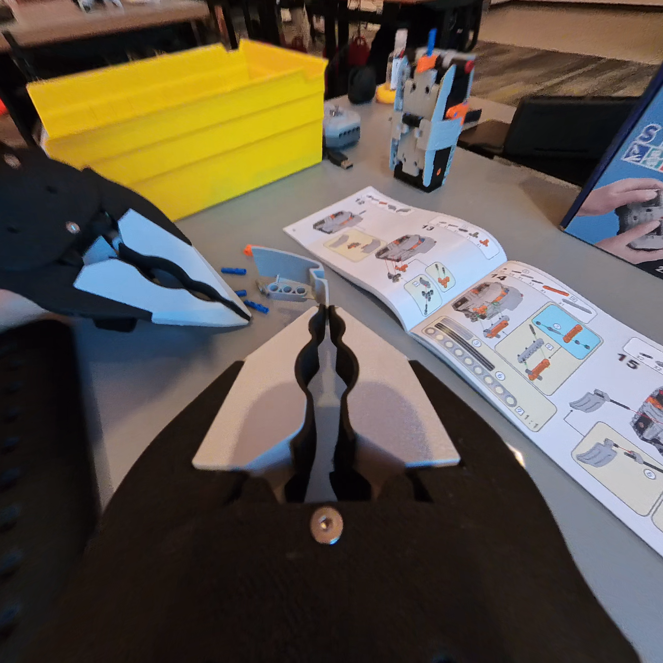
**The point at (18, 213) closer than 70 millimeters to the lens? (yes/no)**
No.

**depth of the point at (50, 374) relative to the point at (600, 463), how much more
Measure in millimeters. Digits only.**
41

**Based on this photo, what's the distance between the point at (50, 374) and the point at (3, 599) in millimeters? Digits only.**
124

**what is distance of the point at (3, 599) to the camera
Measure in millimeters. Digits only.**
119

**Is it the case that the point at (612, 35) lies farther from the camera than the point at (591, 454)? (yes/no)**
Yes.

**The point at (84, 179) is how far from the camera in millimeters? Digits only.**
167

